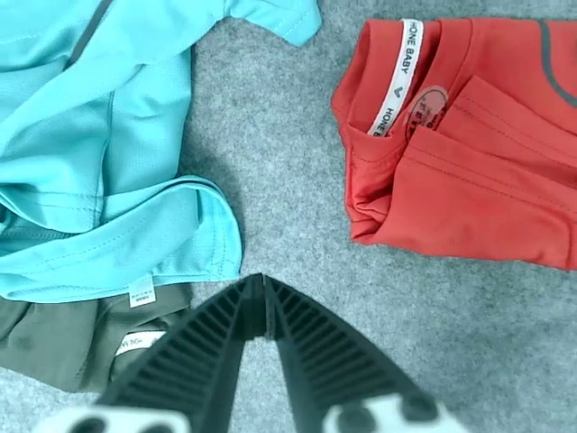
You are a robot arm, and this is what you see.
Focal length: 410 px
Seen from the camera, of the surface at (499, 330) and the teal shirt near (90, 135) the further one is the surface at (499, 330).
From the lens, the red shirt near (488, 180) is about 23.9 centimeters away.
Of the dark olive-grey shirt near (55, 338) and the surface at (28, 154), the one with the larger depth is the dark olive-grey shirt near (55, 338).
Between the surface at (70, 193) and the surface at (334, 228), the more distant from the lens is the surface at (334, 228).
